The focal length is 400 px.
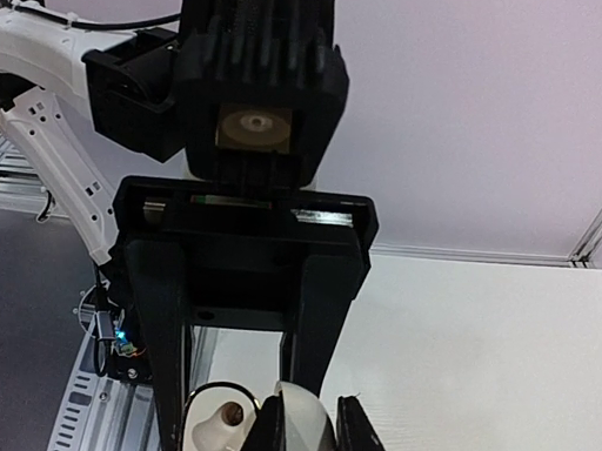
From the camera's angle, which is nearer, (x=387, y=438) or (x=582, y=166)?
(x=387, y=438)

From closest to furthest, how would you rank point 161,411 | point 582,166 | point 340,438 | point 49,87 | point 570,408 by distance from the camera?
point 340,438, point 161,411, point 49,87, point 570,408, point 582,166

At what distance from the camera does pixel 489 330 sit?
0.529 meters

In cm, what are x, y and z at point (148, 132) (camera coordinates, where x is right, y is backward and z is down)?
(-8.6, -21.1, -5.2)

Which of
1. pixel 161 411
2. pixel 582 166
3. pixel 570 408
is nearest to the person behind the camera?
pixel 161 411

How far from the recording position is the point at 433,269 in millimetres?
606

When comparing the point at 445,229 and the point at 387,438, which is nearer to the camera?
the point at 387,438

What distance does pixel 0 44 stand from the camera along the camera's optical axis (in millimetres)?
254

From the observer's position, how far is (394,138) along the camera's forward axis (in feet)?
1.792

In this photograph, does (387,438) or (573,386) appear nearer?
(387,438)

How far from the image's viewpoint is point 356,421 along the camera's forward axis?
0.082 m

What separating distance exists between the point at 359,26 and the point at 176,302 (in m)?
0.426

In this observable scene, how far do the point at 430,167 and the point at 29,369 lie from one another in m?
0.629

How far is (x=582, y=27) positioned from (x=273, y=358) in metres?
0.601

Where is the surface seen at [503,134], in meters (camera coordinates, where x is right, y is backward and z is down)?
(0.300, -0.532, -0.132)

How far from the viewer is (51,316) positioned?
1.539 feet

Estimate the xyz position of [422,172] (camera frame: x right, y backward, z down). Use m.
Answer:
(0.185, -0.586, -0.080)

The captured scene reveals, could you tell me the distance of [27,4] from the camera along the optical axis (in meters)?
0.264

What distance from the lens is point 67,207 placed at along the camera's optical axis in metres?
0.362

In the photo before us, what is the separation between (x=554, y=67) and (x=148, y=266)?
1.853ft

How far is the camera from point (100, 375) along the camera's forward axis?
1.391ft

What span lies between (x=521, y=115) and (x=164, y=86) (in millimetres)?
503

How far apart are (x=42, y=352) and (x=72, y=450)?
0.140 m
